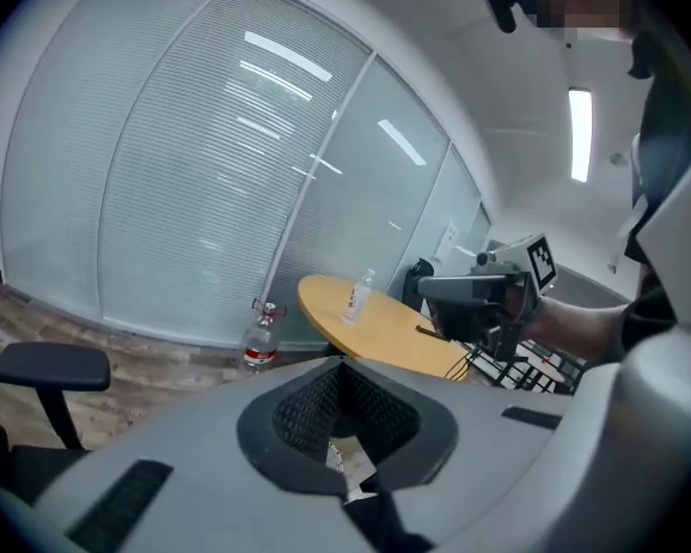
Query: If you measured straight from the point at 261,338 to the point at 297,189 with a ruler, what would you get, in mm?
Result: about 940 millimeters
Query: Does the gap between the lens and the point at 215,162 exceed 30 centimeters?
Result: yes
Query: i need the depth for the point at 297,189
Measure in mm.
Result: about 1003 millimeters
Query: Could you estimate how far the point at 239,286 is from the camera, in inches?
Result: about 41.9 inches
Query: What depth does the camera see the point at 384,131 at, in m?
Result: about 1.076 meters
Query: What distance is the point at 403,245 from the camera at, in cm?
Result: about 160.7 centimeters
